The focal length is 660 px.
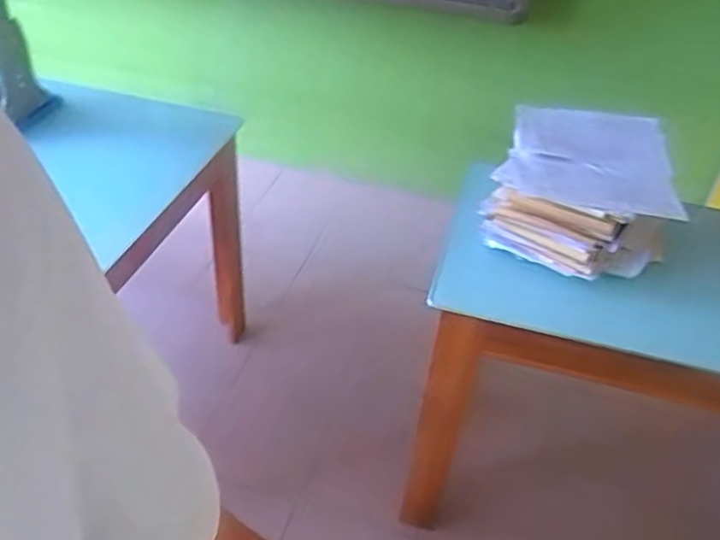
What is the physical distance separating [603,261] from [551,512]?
0.74 metres

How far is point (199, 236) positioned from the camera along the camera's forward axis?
1.84m

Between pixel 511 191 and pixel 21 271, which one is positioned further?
pixel 511 191

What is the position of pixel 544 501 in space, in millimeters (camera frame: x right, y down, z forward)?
(459, 576, 1654)

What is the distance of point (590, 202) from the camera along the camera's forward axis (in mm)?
1128

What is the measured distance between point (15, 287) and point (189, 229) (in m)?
1.62

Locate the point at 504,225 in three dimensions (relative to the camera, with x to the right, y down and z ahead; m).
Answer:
(0.269, -0.083, 1.235)

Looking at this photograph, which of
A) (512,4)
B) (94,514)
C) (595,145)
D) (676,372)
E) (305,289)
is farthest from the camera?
(305,289)

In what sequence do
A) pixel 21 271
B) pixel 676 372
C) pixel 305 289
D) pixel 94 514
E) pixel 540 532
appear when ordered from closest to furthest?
pixel 21 271
pixel 94 514
pixel 676 372
pixel 540 532
pixel 305 289

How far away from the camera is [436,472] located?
1.58 meters

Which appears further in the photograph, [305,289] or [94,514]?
[305,289]

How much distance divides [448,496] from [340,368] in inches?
18.73

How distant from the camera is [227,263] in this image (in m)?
1.99

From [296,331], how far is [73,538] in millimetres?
1805

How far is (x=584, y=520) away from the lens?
5.300 ft

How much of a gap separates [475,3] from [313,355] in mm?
1131

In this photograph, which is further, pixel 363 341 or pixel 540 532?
pixel 363 341

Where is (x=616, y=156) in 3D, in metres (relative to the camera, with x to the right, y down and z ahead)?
(0.468, -0.207, 1.215)

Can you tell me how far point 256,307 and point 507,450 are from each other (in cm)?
88.2

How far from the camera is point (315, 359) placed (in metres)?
1.98

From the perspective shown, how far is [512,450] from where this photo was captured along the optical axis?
1.74 meters

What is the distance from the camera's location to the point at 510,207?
120.7 cm

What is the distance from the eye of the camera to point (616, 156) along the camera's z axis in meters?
1.22
